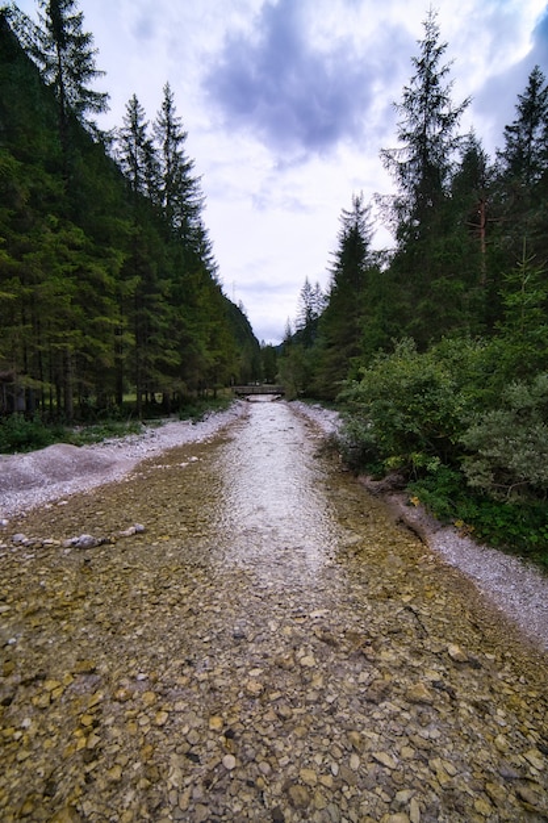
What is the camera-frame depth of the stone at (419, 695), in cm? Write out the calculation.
Edge pixels: (405, 695), (432, 696)
Physical size parallel to the image plane ≈ 21.8 cm
Size in pixels = sqrt((432 - 405)^2 + (696 - 695)^2) = 27 px
Focal length ≈ 340 px
Distance from the camera = focal length * physical size / size in pixels = 340 * 21.8 / 27 = 274.5 cm
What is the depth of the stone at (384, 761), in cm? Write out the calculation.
Edge pixels: (372, 753), (396, 767)
Physical size parallel to the image plane ≈ 18.2 cm
Size in pixels = sqrt((396 - 372)^2 + (767 - 753)^2) = 28 px
Distance from the camera = focal length * physical size / size in pixels = 340 * 18.2 / 28 = 221.0 cm
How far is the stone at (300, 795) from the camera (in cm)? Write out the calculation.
Edge pixels: (298, 784), (298, 808)
Physical size parallel to the image plane ≈ 14.3 cm
Size in pixels = 808 - 784 = 24 px
Distance from the camera = focal length * physical size / size in pixels = 340 * 14.3 / 24 = 202.6 cm
